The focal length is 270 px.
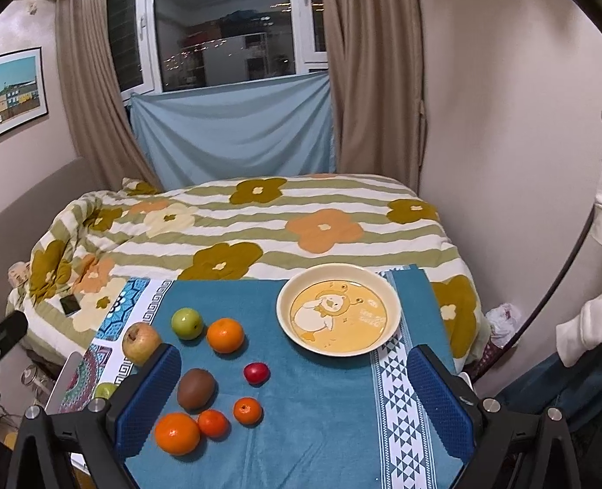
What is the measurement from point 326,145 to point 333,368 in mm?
1520

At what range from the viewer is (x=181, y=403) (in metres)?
0.28

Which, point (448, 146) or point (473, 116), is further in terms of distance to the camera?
point (448, 146)

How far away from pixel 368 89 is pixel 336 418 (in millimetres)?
1480

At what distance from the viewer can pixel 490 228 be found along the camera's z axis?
0.86 metres

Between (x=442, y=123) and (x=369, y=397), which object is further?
(x=442, y=123)

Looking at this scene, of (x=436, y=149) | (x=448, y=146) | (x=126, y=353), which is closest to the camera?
(x=126, y=353)

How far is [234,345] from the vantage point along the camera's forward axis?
14.44 inches

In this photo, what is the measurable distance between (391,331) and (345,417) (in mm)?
149

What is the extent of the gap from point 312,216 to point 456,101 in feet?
2.88

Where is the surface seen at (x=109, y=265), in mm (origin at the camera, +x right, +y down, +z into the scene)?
(-800, 70, 911)

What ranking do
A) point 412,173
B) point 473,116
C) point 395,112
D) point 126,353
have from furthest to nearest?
point 412,173 → point 395,112 → point 473,116 → point 126,353

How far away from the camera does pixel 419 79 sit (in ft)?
3.89

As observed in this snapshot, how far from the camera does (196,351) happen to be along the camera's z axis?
15.15 inches

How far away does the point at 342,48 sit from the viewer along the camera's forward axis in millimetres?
1150

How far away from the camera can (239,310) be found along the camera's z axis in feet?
1.51

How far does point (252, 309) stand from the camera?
462 millimetres

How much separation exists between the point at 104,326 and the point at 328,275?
0.47 metres

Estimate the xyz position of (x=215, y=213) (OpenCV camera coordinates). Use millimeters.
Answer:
(-392, -150, 1189)

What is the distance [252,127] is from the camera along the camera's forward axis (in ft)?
5.06

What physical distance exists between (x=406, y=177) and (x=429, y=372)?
1.63 metres

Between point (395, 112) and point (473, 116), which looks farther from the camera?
point (395, 112)

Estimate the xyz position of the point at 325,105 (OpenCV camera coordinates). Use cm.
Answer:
(15.5, -86.0, 148.5)
